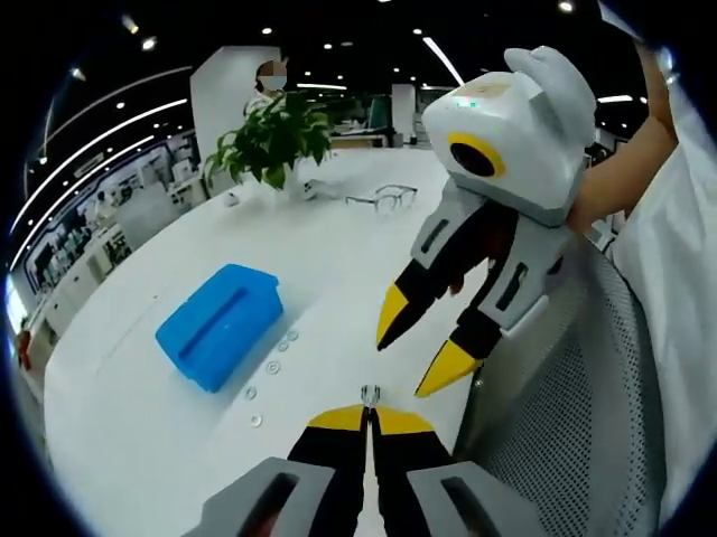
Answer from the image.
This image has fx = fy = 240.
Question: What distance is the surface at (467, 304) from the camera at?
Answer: 0.305 meters

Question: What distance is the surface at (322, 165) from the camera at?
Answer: 1.053 meters

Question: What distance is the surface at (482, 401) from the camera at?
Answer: 0.202 meters

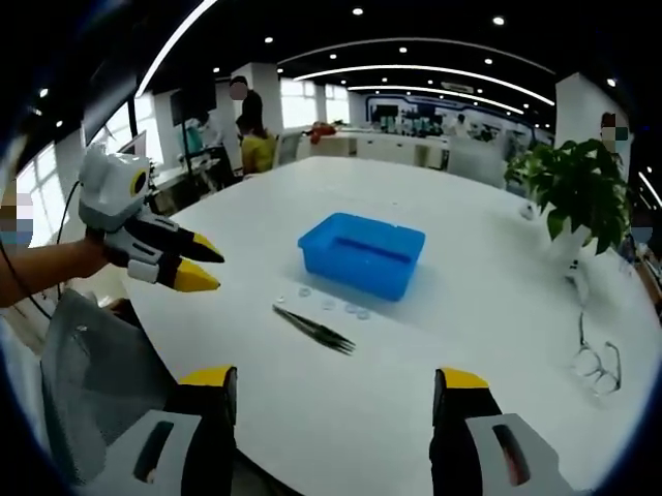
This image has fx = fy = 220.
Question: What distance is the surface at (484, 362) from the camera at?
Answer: 0.194 meters

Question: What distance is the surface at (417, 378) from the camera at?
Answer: 0.194 meters

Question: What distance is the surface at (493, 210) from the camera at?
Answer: 0.546 meters

